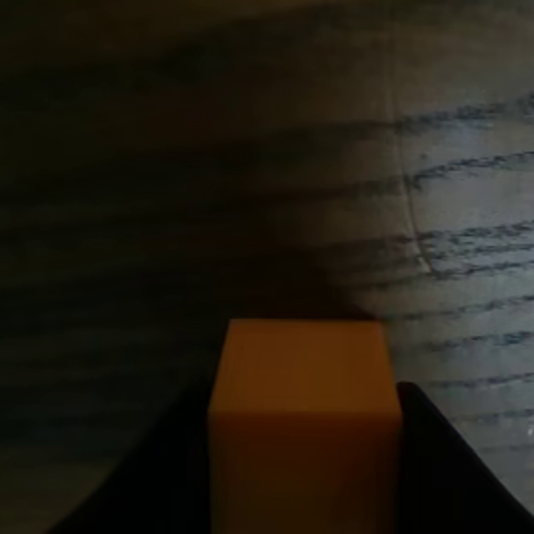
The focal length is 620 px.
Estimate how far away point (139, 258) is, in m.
0.103
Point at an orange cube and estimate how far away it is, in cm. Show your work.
Position in the image: (302, 415)
Endpoints: (210, 426), (400, 426)
Span in the image = 400 - 210 = 190 px
Actual span ≈ 2.5 cm
Depth = focal length × actual span / span in the image = 620 × 2.5 / 190 = 8.2 cm
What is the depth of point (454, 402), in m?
0.112
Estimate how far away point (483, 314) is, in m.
0.108
